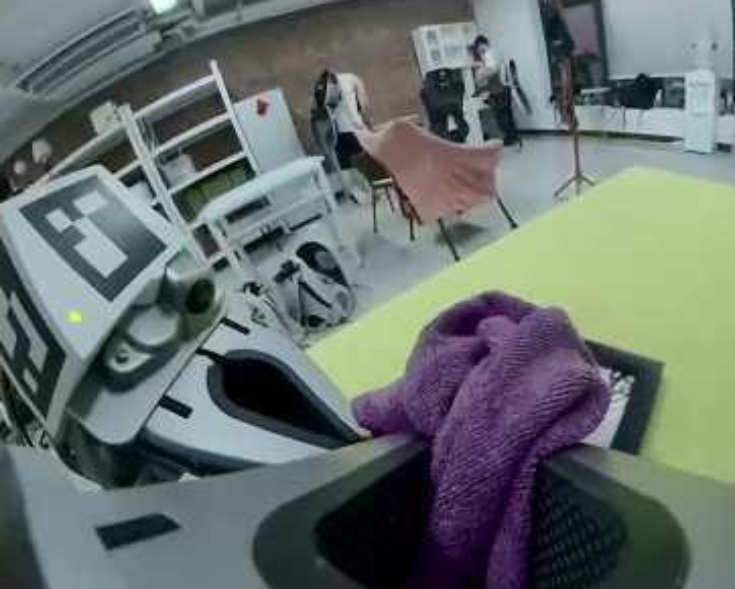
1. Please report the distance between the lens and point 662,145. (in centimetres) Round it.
211 cm.
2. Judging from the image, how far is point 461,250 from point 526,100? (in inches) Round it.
About 133 in, straight-line.
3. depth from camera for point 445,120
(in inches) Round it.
Close to 120 in.
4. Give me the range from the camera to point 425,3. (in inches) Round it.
Close to 134 in.
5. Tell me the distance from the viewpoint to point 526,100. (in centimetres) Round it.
About 352 cm.
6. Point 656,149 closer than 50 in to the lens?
no
